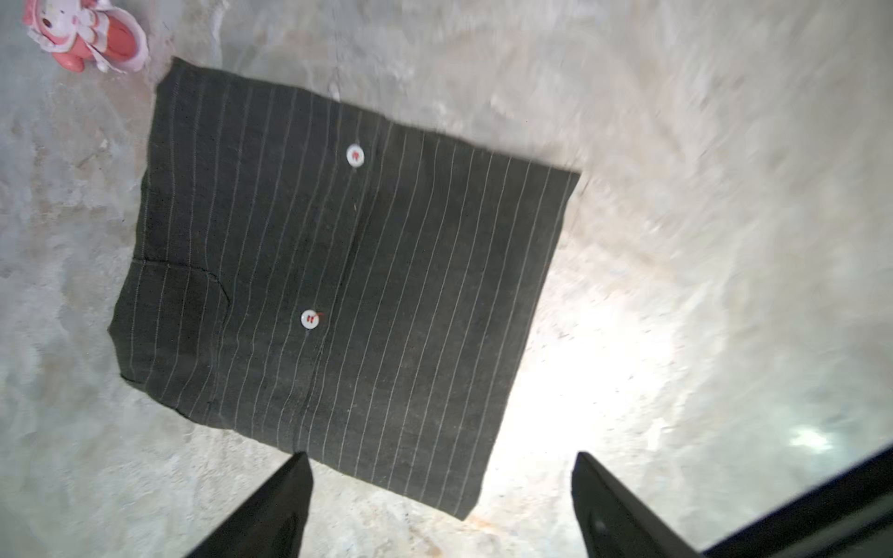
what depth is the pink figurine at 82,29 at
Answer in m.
0.213 m
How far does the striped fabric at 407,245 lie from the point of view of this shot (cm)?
20.9 cm
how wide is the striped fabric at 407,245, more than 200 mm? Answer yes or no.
Yes
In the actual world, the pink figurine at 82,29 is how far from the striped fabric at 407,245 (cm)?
26.2 cm
